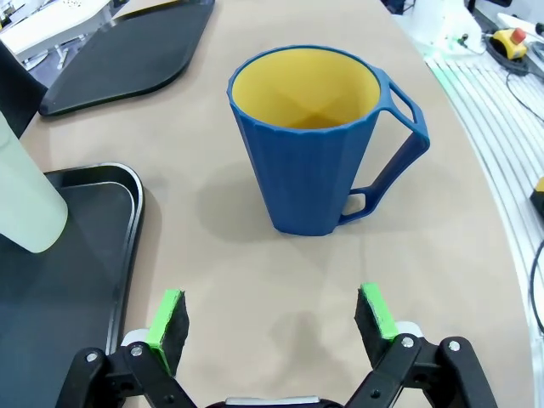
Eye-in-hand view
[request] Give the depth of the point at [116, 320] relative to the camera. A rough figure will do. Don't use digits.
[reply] Nineteen centimetres
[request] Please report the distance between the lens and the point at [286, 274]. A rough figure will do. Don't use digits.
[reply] Twenty-two centimetres
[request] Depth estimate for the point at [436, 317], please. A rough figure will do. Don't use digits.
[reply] Nineteen centimetres
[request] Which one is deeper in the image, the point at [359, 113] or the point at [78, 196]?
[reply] The point at [78, 196]
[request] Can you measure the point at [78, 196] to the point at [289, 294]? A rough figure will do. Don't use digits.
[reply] Twenty-three centimetres
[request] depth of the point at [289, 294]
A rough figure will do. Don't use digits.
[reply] Twenty-one centimetres
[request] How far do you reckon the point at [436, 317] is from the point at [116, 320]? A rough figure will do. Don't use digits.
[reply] Twenty-three centimetres
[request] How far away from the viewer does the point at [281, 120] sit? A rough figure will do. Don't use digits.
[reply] Twenty centimetres
